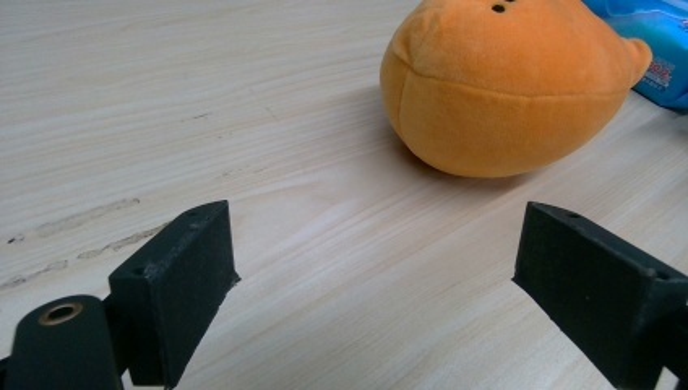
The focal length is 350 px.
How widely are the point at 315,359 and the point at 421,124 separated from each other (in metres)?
0.125

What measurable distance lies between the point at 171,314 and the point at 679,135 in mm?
405

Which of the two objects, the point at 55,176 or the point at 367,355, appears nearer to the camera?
the point at 367,355

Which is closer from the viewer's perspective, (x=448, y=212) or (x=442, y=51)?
(x=442, y=51)

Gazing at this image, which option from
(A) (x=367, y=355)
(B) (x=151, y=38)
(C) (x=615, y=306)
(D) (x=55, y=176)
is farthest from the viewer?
(B) (x=151, y=38)

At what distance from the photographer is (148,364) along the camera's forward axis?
66 mm

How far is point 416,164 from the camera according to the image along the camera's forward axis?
0.771 ft

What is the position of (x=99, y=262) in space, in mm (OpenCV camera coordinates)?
(-114, 31, 164)

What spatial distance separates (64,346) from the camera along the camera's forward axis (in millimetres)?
52

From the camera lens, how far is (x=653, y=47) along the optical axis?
32.1cm

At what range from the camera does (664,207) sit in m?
0.239

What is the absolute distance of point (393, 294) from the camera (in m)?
0.171

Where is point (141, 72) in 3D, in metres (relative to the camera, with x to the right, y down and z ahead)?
(-0.154, -0.094, 0.266)

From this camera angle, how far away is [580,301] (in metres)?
0.076

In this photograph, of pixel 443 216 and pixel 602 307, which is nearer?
pixel 602 307

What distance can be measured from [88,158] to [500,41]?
0.754 ft

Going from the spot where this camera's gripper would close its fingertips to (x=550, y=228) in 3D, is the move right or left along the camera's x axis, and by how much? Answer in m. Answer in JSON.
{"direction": "right", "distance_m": 0.040}

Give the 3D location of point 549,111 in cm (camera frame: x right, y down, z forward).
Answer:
(9.8, -4.0, 16.7)

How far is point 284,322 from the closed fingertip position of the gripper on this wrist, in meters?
0.074

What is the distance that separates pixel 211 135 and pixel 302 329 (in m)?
0.140

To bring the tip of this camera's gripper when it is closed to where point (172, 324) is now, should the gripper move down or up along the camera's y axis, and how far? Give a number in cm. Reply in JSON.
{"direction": "down", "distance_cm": 1.7}

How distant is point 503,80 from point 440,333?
4.71 inches

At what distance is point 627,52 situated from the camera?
18.3cm

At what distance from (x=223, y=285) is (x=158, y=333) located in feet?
0.086

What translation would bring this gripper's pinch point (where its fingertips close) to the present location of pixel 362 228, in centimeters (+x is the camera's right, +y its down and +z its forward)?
(0.1, 1.1, 8.2)

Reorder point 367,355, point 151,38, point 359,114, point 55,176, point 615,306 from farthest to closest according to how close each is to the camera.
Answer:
1. point 151,38
2. point 359,114
3. point 55,176
4. point 367,355
5. point 615,306

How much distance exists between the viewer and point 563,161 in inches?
10.15
